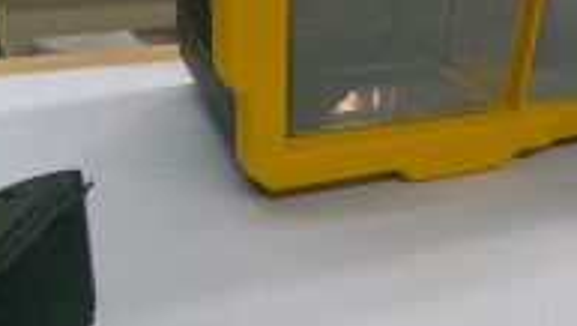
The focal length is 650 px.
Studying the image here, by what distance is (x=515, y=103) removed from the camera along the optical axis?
30.5 cm

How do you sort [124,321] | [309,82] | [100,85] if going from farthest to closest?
[100,85] → [309,82] → [124,321]

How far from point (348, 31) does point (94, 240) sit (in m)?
0.131

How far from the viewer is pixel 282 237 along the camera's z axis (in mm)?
259

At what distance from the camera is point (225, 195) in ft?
0.935

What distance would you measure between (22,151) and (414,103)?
0.189 meters

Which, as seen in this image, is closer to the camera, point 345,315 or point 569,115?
point 345,315

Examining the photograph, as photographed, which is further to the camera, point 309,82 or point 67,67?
point 67,67

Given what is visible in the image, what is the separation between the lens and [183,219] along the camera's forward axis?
0.269 metres

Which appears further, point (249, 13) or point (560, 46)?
point (560, 46)

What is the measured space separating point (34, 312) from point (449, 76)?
9.64 inches

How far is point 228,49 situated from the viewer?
23.9cm

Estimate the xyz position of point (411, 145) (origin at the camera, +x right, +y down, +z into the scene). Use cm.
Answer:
(5.4, -0.8, 28.4)

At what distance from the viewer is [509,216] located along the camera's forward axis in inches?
10.78

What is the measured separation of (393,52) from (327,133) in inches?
1.76

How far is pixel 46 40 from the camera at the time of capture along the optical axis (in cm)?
136.9

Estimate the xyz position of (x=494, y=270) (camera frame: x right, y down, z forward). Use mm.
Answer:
(78, 41, 242)

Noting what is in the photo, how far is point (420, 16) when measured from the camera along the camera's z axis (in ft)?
0.895

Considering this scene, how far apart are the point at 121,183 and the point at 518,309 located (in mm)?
175

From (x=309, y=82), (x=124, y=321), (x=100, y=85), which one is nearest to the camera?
(x=124, y=321)

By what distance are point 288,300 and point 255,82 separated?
0.082m

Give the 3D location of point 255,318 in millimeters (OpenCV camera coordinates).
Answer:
(-11, 52, 218)

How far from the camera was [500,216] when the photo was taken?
10.78 inches
